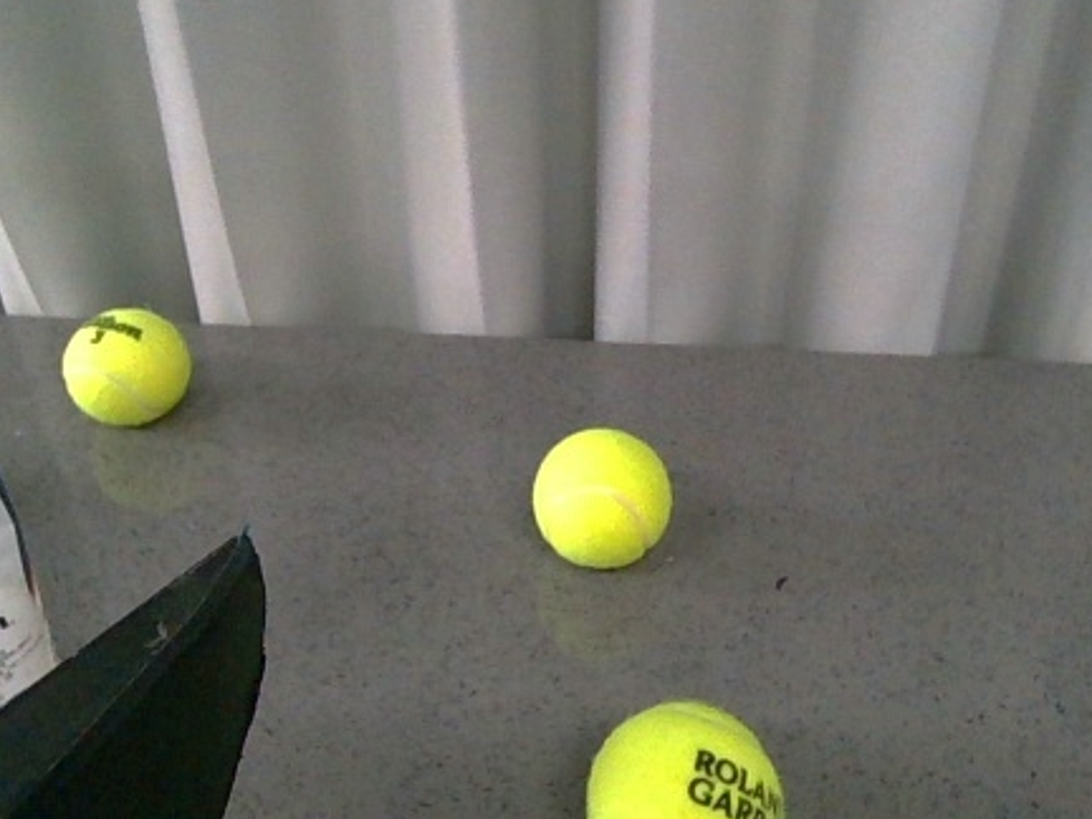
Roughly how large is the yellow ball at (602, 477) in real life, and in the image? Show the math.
Real size ≈ 6.6 cm
Endpoints: (602, 428), (602, 567)
Apparent size = 567 − 428 = 139 px
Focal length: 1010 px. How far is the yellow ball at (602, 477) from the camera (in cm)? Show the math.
Depth = focal length × real size / apparent size = 1010 × 6.6 / 139 = 48.0 cm
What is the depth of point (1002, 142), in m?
0.631
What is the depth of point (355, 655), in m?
0.449
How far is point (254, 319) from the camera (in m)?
0.705
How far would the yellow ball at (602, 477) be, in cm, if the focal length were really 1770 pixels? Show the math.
Depth = focal length × real size / apparent size = 1770 × 6.6 / 139 = 84.0 cm
